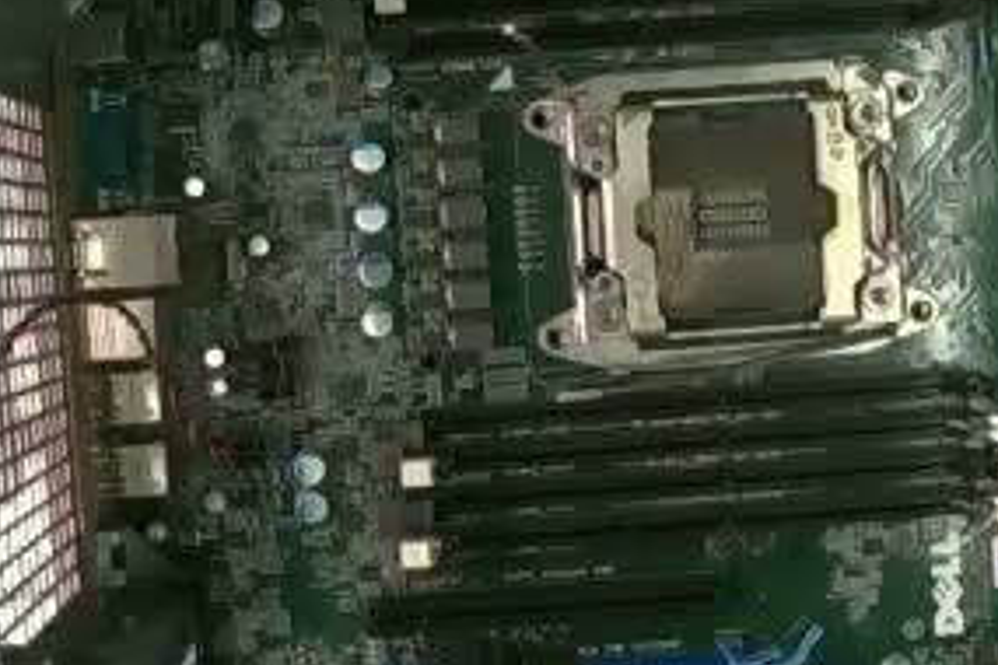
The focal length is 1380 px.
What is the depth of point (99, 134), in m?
0.346
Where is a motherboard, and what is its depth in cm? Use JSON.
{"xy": [681, 278], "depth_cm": 35.2}
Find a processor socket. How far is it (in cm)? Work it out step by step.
Position in the image: (733, 225)
Endpoints: (573, 225), (897, 202)
Apparent span = √((897 − 573)² + (225 − 202)²) = 325 px
Real span ≈ 8.3 cm
Distance from the camera = focal length × real span / apparent span = 1380 × 8.3 / 325 = 35.2 cm
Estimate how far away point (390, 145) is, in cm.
35.3
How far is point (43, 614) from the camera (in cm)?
28.6
